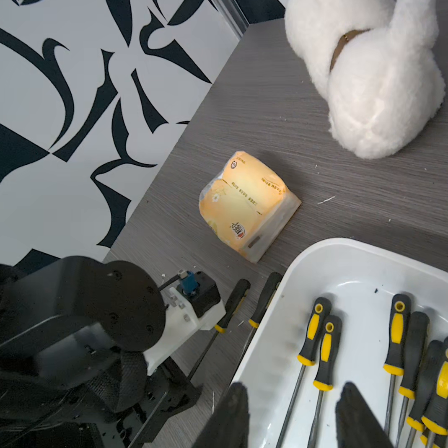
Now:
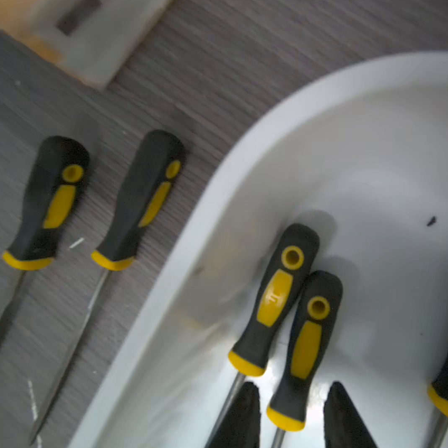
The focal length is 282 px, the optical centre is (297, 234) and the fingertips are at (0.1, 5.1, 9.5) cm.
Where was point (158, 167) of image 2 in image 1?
[272, 285]
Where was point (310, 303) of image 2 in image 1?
[326, 325]
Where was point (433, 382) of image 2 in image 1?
[385, 360]
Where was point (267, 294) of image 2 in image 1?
[310, 325]
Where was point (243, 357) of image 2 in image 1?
[304, 357]
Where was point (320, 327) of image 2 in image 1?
[331, 335]
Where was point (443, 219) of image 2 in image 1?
[380, 289]
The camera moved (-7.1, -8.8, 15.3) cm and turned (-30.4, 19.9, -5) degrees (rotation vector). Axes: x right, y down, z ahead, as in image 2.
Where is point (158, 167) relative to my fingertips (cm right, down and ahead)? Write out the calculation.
In image 1: (272, 285)
Lens distortion: small, but non-square pixels can throw off triangulation
Depth ≈ 11.4 cm
Right of the camera ≈ -5.6 cm
Down from the camera ≈ -2.5 cm
From the fingertips = (right, down, depth) - fingertips = (-5.6, -2.5, 11.4) - (0.1, 5.1, 9.5) = (-5.7, -7.6, 1.9) cm
Would closing now pinch that exact spot? no
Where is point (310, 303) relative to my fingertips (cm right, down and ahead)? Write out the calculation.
In image 1: (326, 325)
Lens distortion: small
With the camera's turn undone = (326, 325) rotated by (30.4, -19.9, 5) degrees = (223, 168)
Parallax in y = 168 - 303 = -135 px
Pixels from centre = 168 - 234 = -66 px
Depth = (focal length × move down - pixels from centre × move ahead) / parallax = (282 × (-8.8) - (-66) × 15.3) / (-135) = (-2481.6 - (-1009.8)) / (-135) = -1471.8 / (-135) = 10.9 cm
Right of the camera ≈ 0.5 cm
Down from the camera ≈ 2.5 cm
From the fingertips = (right, down, depth) - fingertips = (0.5, 2.5, 10.9) - (0.1, 5.1, 9.5) = (0.4, -2.6, 1.4) cm
Would closing now pinch that exact spot? no
